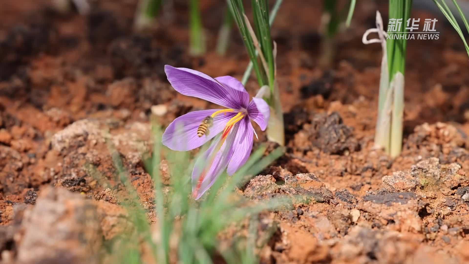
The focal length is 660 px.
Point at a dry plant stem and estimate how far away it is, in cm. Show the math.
Pixel: (384, 88)
Opposite edges: (377, 11), (387, 151)
Apparent size = sqrt((387 - 377)**2 + (151 - 11)**2) = 140 px
Actual size ~ 7.7 cm
Depth = focal length * actual size / apparent size = 660 * 7.7 / 140 = 36.3 cm
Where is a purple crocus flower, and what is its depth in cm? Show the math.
Pixel: (221, 124)
Opposite edges: (211, 77), (213, 183)
Apparent size = sqrt((213 - 211)**2 + (183 - 77)**2) = 106 px
Actual size ~ 5.3 cm
Depth = focal length * actual size / apparent size = 660 * 5.3 / 106 = 33.0 cm
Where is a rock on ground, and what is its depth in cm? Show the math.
Pixel: (59, 229)
Opposite edges: (15, 239), (99, 221)
Apparent size = sqrt((99 - 15)**2 + (239 - 221)**2) = 86 px
Actual size ~ 3.4 cm
Depth = focal length * actual size / apparent size = 660 * 3.4 / 86 = 26.1 cm
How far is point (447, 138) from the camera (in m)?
0.378
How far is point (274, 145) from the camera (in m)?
0.363
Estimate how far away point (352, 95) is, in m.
0.443
